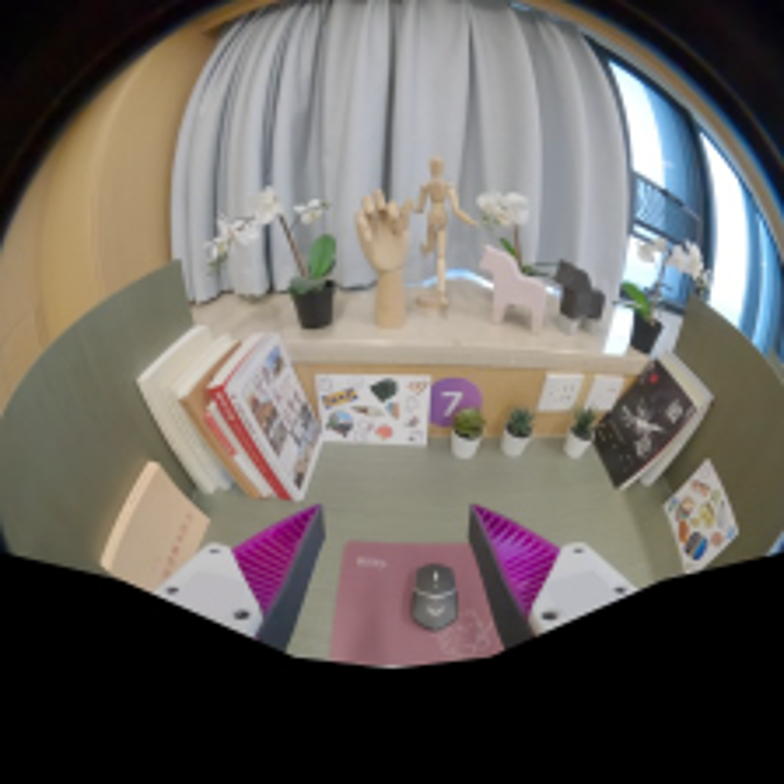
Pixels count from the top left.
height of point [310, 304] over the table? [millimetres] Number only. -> 269
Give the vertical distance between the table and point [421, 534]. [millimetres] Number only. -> 0
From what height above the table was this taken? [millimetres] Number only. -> 450
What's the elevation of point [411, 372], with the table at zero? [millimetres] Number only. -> 157
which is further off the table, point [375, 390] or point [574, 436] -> point [375, 390]
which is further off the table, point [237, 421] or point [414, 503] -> point [237, 421]
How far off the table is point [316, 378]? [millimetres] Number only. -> 143
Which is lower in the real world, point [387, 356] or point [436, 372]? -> point [436, 372]
